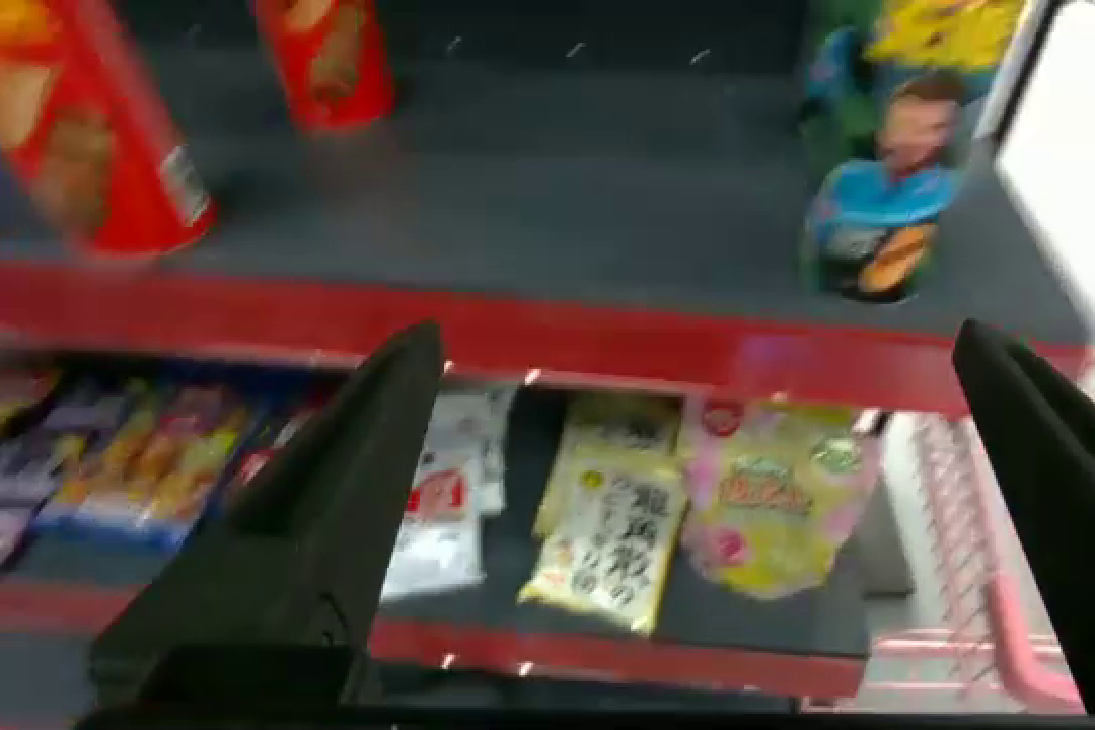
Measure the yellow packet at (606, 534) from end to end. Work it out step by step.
Physical span ≈ 18.1 cm
Endpoints: (586, 612), (628, 453)
Span in the image = √((628 - 586)² + (612 - 453)²) = 164 px
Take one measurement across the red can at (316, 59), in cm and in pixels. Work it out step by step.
Physical span ≈ 6.7 cm
Endpoints: (277, 69), (382, 44)
Span in the image = √((382 - 277)² + (69 - 44)²) = 108 px
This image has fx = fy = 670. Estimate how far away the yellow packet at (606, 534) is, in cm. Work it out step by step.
Depth = focal length · physical span / span in the image = 670 · 18.1 / 164 = 73.9 cm
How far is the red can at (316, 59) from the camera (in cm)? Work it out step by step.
Depth = focal length · physical span / span in the image = 670 · 6.7 / 108 = 41.6 cm
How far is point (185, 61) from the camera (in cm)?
52.5
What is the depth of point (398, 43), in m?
0.541
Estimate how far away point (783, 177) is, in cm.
41.9
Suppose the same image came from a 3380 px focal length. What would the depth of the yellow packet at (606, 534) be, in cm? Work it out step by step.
Depth = focal length · physical span / span in the image = 3380 · 18.1 / 164 = 373.0 cm
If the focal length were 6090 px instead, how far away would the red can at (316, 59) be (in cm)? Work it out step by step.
Depth = focal length · physical span / span in the image = 6090 · 6.7 / 108 = 377.8 cm
